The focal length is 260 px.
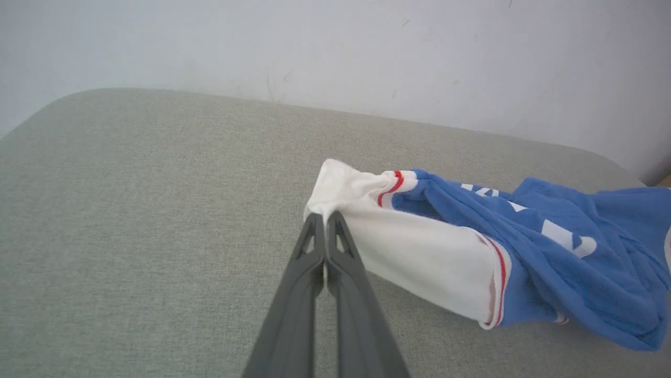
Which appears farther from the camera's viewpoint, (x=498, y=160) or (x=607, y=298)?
(x=498, y=160)

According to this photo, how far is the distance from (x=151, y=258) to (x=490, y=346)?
26.3 cm

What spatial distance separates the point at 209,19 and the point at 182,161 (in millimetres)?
323

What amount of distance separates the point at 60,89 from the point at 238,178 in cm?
54.7

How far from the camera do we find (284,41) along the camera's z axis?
483 mm

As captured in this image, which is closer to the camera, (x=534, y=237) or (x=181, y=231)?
(x=534, y=237)

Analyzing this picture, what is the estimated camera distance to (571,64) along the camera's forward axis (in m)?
0.557

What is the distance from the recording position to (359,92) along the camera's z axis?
56.8 cm

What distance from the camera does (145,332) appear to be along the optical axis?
0.520 ft

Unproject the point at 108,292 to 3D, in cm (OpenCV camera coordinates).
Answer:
(-15.1, 7.5, 17.0)

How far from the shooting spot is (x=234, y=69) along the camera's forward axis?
0.510 metres

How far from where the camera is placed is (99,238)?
0.638 ft

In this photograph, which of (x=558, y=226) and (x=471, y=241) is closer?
(x=471, y=241)

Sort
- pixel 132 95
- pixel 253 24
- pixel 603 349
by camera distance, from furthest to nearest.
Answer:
pixel 253 24 → pixel 132 95 → pixel 603 349

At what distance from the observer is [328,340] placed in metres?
0.170

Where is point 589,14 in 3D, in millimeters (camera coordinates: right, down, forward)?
(510, -333, 482)

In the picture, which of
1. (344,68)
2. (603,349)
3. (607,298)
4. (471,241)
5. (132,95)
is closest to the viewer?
(471,241)

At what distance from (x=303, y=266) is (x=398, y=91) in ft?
1.861

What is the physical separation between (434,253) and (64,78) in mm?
718

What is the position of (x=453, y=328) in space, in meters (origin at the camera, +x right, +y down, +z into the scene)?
(0.091, 0.112, 0.195)

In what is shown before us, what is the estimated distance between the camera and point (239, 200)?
239 mm

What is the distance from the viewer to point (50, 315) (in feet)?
0.509

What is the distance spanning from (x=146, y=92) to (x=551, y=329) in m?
0.547
